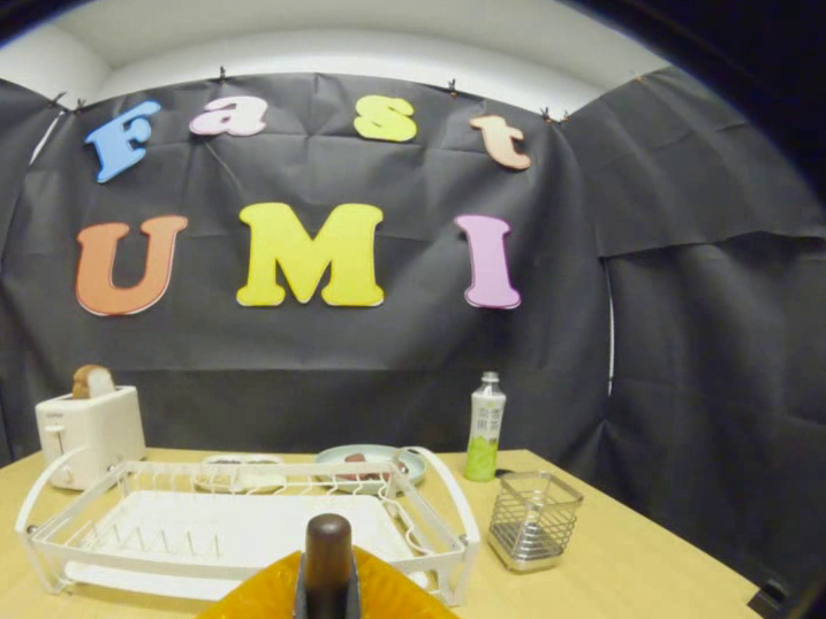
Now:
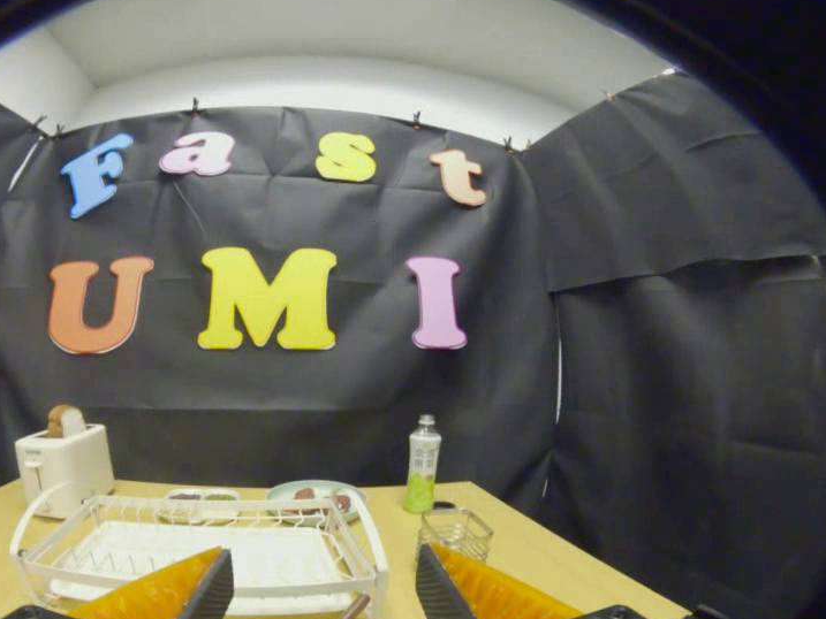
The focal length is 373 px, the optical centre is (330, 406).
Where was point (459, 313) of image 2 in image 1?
[511, 273]
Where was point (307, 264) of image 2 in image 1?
[351, 219]
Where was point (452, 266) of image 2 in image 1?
[502, 225]
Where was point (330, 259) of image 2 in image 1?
[375, 214]
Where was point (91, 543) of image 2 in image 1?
[116, 517]
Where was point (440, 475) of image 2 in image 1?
[502, 440]
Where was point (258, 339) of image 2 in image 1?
[302, 296]
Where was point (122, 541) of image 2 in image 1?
[153, 513]
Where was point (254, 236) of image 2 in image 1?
[294, 192]
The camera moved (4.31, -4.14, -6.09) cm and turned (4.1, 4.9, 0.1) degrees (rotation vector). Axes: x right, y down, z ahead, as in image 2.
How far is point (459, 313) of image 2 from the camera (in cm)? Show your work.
Match in image 1: (511, 273)
Lens distortion: too large to triangulate
Depth ~ 94.9 cm
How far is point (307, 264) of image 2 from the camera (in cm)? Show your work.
Match in image 1: (351, 219)
Lens distortion: too large to triangulate
Depth ~ 88.1 cm
